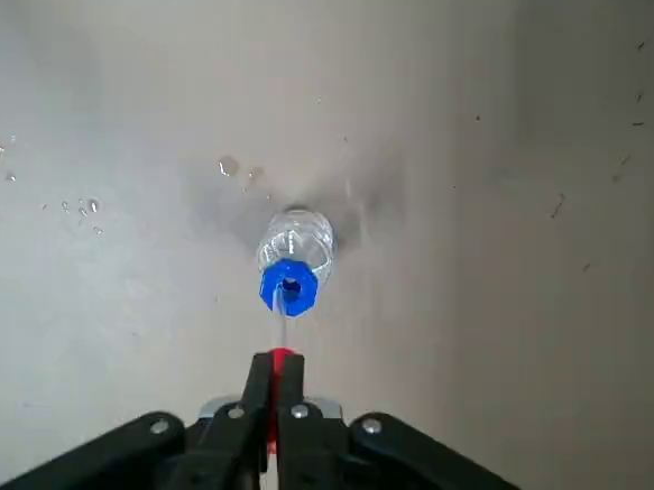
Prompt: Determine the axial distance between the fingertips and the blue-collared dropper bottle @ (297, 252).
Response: ~13.0 centimetres

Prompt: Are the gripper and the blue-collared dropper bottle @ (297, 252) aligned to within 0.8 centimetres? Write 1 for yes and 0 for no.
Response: 0

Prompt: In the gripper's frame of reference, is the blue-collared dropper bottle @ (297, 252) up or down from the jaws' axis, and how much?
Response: up: 2.0 centimetres

